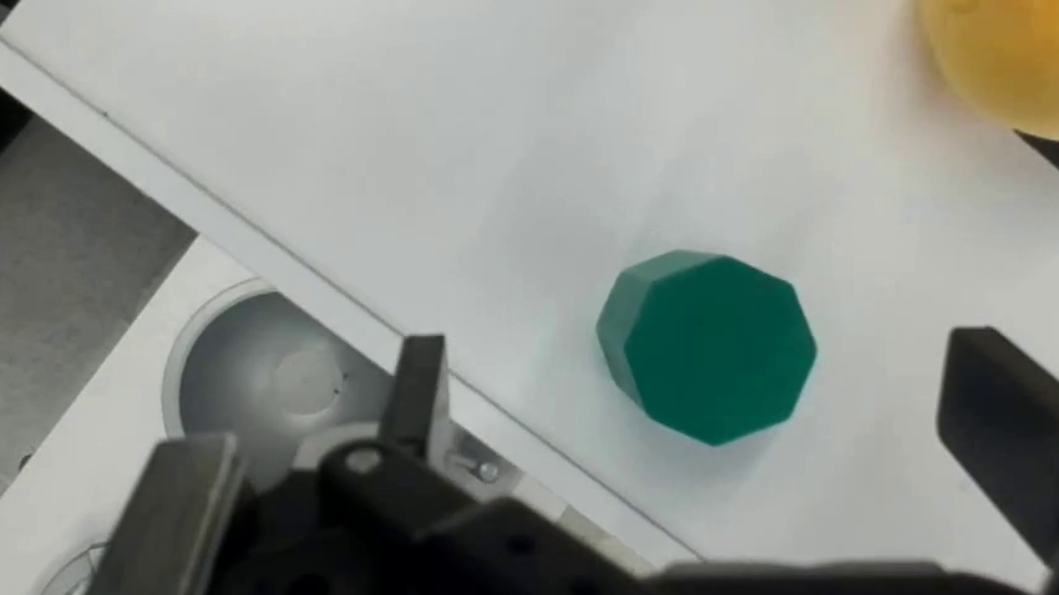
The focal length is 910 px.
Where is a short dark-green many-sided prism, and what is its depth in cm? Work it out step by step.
Location: (710, 349)
Endpoints: (668, 426), (741, 263)
Size in the image = √((741 − 668)² + (426 − 263)²) = 179 px
Actual size ≈ 3.7 cm
Distance = focal length × actual size ÷ size in the image = 910 × 3.7 ÷ 179 = 18.8 cm
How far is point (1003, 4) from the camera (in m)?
0.184
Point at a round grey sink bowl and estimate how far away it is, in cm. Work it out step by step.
Location: (272, 382)
Endpoints: (182, 332), (318, 433)
Size in the image = √((318 − 182)² + (433 − 332)²) = 169 px
Actual size ≈ 11.1 cm
Distance = focal length × actual size ÷ size in the image = 910 × 11.1 ÷ 169 = 59.8 cm
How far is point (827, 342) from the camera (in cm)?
23.6
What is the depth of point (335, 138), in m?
0.224
